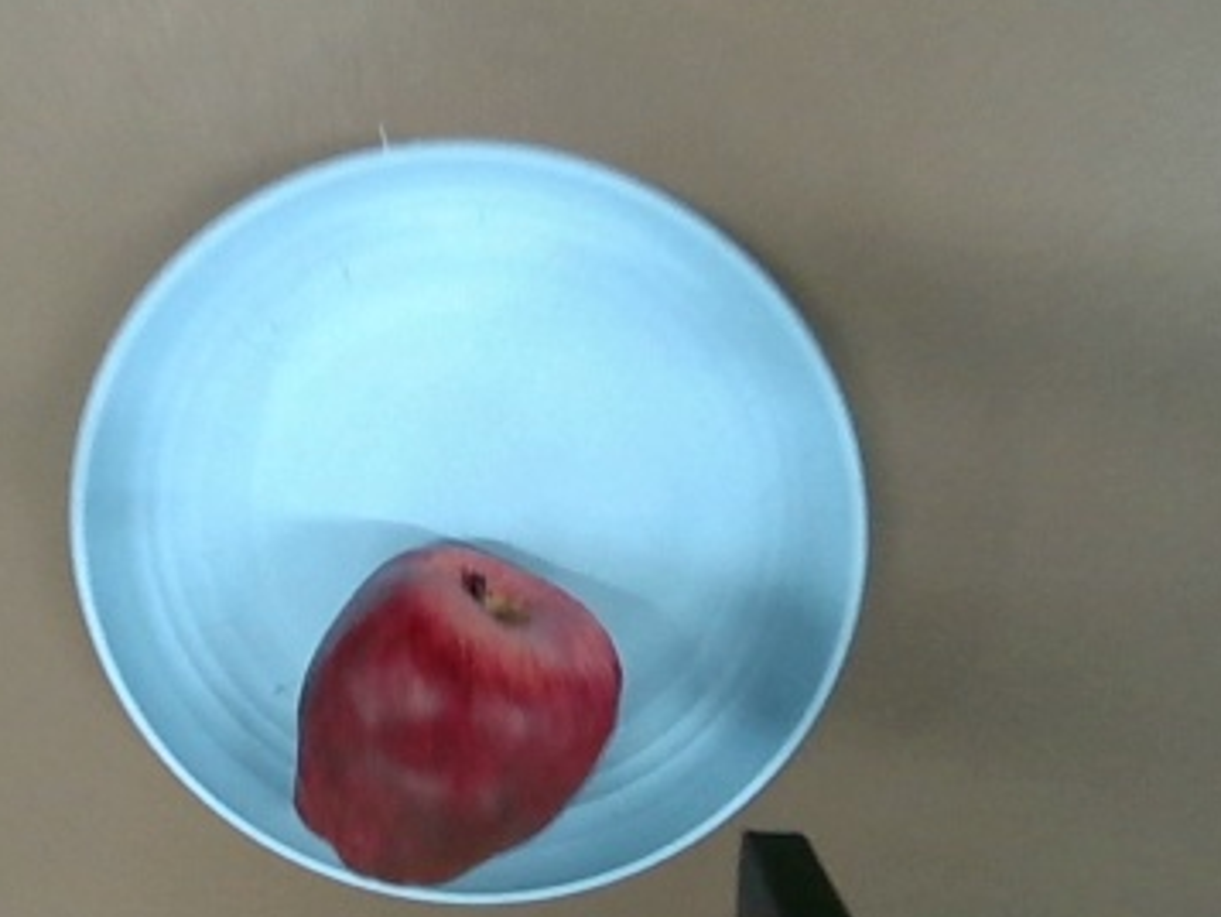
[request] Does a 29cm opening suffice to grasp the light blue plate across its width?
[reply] yep
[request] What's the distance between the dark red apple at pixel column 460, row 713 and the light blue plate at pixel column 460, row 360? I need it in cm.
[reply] 9.0cm
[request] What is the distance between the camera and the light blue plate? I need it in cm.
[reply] 34.3cm
